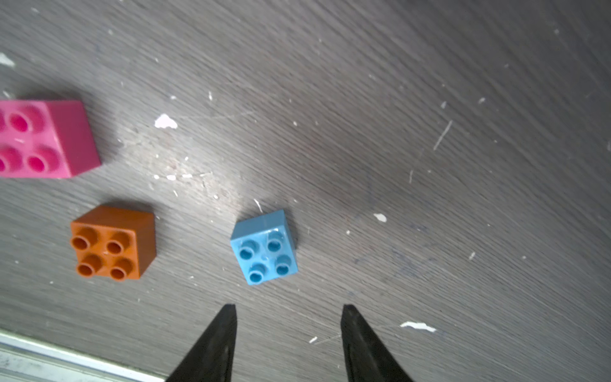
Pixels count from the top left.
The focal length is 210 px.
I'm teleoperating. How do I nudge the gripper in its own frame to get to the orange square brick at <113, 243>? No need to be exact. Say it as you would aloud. ten centimetres to the left, one centimetre up and three centimetres forward
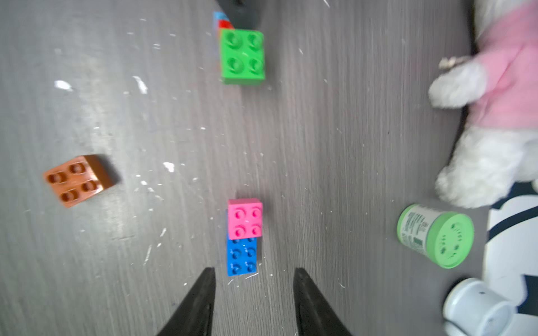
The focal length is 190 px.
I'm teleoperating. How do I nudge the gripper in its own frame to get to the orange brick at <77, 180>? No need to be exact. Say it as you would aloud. fifteen centimetres to the left, one centimetre up and seven centimetres forward
